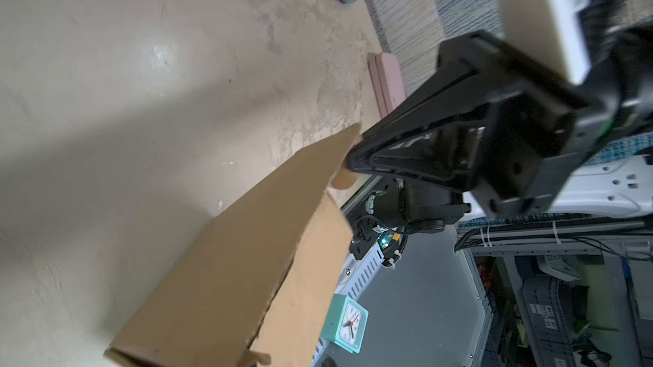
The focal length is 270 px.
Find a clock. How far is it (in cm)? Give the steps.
Location: (347, 314)
Edge pixels: (339, 345), (354, 300)
Size in pixels = √((354 - 339)² + (345 - 300)²) = 47 px
True size ≈ 6.3 cm
Distance = focal length × true size / size in pixels = 270 × 6.3 / 47 = 36.2 cm
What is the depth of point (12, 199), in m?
0.21
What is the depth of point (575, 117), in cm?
11.7
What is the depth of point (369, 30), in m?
0.57
